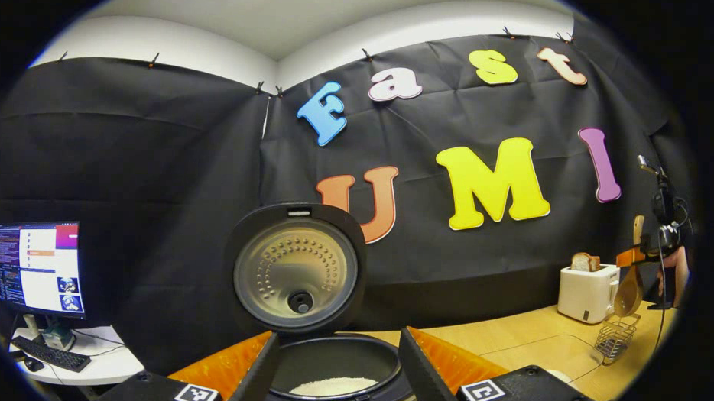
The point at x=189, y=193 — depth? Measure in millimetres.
757 mm
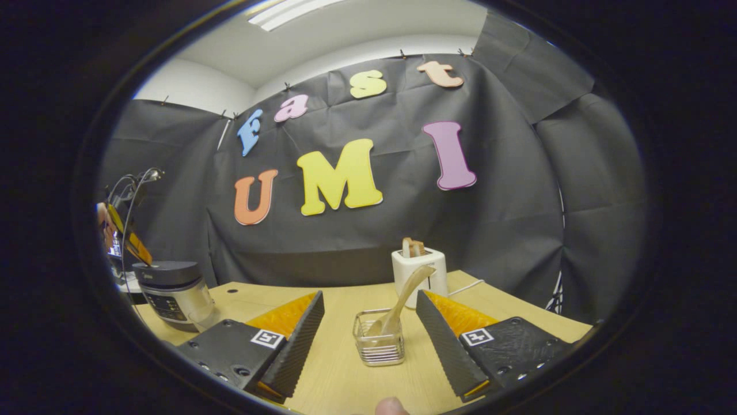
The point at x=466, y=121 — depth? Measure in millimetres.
631 mm
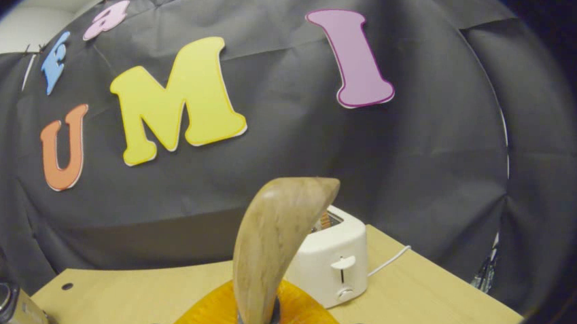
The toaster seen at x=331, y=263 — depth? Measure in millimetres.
295 mm
